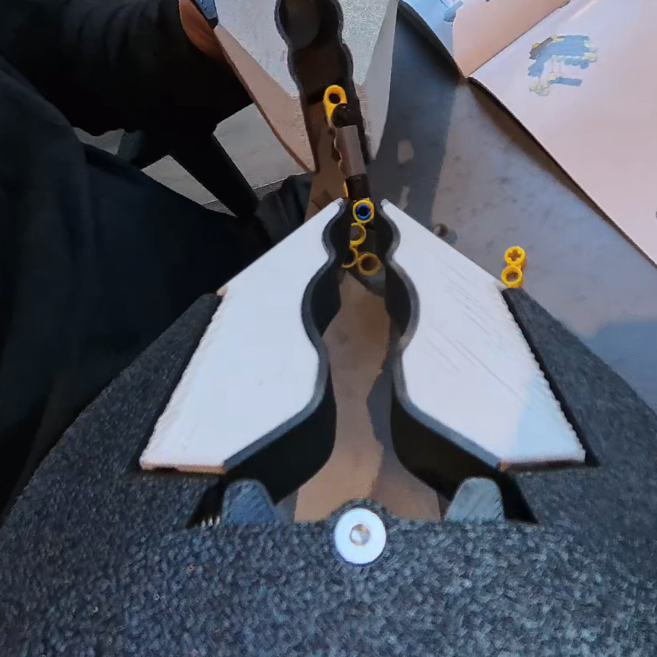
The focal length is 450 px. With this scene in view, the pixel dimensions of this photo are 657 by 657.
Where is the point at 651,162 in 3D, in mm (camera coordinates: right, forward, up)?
(112, 137, 58)

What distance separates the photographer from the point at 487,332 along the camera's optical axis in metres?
0.085

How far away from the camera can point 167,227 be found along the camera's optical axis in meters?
0.318

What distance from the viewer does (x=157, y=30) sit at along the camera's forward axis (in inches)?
10.99

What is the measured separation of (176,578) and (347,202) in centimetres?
10.8

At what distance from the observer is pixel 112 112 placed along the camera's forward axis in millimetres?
347

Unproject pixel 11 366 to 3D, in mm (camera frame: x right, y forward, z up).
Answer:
(-153, 238, -14)

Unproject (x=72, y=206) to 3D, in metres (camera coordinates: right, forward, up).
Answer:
(-0.155, 0.277, 0.078)

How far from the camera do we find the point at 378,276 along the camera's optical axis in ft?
0.633

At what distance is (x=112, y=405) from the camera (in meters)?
0.077

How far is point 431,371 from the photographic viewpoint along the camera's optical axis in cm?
7.9

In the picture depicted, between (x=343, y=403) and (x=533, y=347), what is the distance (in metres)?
0.113

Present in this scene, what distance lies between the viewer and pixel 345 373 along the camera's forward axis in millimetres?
191

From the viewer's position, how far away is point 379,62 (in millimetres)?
143
